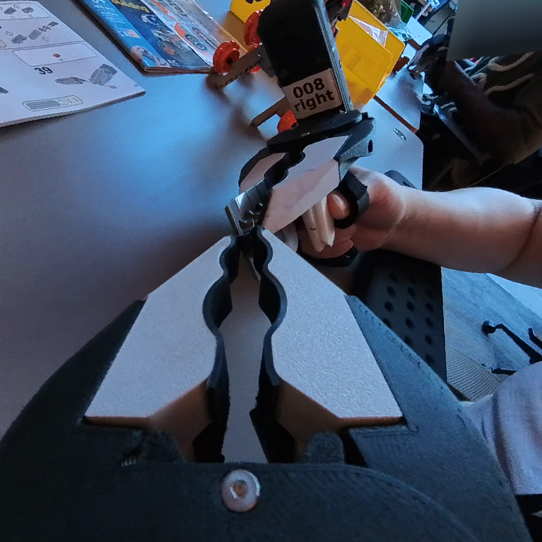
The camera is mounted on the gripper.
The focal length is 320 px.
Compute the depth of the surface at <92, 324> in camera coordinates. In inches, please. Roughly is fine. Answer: 7 in.
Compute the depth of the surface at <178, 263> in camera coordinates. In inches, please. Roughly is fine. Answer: 8 in.
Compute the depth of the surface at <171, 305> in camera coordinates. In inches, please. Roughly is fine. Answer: 4 in.
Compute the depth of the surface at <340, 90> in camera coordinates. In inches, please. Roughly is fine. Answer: 10 in.
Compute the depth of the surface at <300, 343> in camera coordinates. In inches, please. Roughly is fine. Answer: 3 in.
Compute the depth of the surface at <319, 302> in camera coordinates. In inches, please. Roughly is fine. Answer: 4 in.
